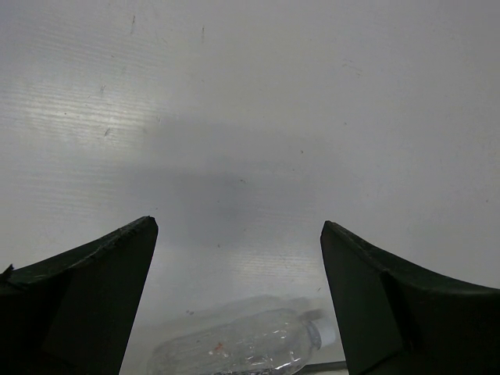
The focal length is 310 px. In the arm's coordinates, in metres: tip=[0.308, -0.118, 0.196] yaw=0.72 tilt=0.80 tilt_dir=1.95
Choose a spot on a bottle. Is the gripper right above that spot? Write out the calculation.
Bottle: pixel (269, 343)
Spot straight below the gripper: (189, 183)
Offset right in the picture ≈ 0.095 m
Offset up in the picture ≈ -0.206 m
Picture right, in the arm's axes = (cos(yaw), sin(yaw)) = (cos(0.72), sin(0.72)) = (0.752, 0.659)
Picture up, in the arm's axes = (-sin(yaw), cos(yaw)) = (-0.659, 0.752)
Move = offset right * picture right + offset up * picture up = 0.095 * (0.752, 0.659) + (-0.206) * (-0.659, 0.752) = (0.207, -0.092) m
Target = tip + move = (0.308, -0.118) + (0.207, -0.092) = (0.515, -0.210) m
Distance to move = sqrt(0.207^2 + (-0.092)^2) = 0.227 m
Lined up (within 0.02 m)? 0.227 >= 0.02, so no
